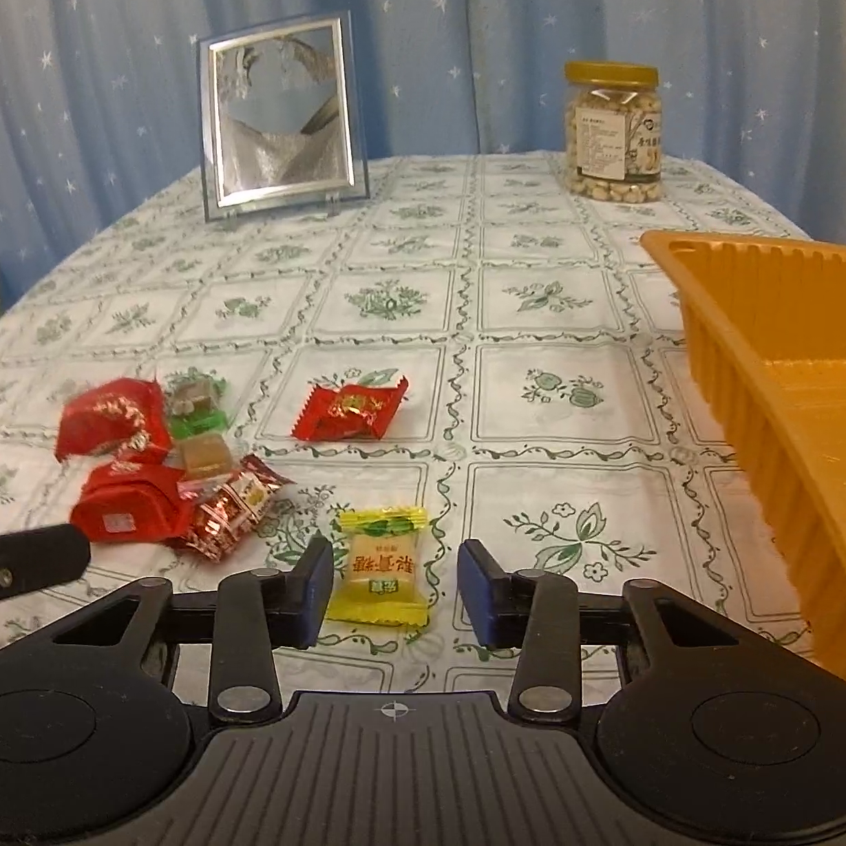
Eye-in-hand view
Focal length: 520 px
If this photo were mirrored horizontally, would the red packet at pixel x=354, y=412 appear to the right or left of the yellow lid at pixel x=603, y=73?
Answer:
right
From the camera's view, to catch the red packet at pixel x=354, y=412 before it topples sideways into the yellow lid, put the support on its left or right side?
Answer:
right
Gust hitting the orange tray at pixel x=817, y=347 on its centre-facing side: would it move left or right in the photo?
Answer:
right
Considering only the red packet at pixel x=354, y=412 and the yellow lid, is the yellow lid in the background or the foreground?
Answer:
the background
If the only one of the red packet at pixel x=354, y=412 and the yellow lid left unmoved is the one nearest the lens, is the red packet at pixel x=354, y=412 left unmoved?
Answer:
yes
